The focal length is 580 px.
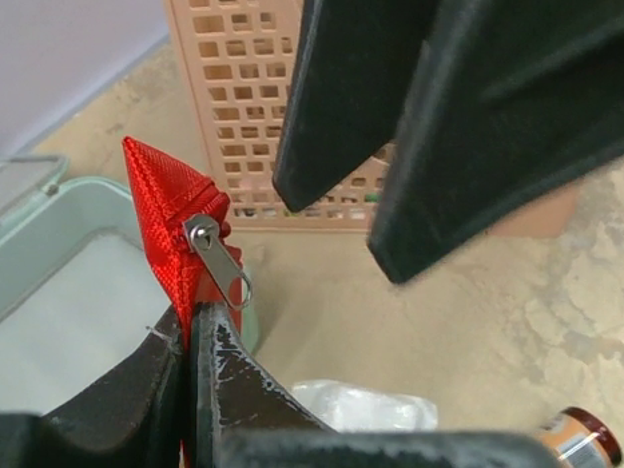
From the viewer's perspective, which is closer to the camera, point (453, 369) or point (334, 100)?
point (334, 100)

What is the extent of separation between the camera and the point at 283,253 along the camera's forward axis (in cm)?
55.9

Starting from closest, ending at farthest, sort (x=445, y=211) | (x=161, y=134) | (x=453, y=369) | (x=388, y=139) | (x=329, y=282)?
(x=445, y=211)
(x=388, y=139)
(x=453, y=369)
(x=329, y=282)
(x=161, y=134)

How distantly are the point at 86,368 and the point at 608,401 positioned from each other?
1.366 feet

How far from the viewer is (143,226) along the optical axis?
135 mm

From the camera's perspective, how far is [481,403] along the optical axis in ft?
1.53

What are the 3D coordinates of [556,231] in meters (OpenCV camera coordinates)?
(0.219, -0.002, 0.558)

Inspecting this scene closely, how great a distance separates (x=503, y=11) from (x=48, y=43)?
0.70 m

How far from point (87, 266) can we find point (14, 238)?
0.08 meters

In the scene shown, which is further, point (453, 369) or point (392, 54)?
point (453, 369)

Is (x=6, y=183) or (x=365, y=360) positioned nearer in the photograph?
(x=365, y=360)

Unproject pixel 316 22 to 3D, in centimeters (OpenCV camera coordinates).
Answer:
(0.1, -5.1, 13.8)

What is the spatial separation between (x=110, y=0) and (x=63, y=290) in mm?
407

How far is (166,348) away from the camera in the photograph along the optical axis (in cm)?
10.9

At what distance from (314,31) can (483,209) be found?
0.06 m

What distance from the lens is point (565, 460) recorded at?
0.40m

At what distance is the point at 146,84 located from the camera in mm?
743

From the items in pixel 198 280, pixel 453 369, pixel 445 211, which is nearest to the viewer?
pixel 445 211

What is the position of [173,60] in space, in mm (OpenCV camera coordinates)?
(-194, -241, 775)

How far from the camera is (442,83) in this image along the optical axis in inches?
3.84

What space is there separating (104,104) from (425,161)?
0.70 m

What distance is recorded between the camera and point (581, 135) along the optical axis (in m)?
0.11

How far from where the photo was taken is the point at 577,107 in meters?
0.11
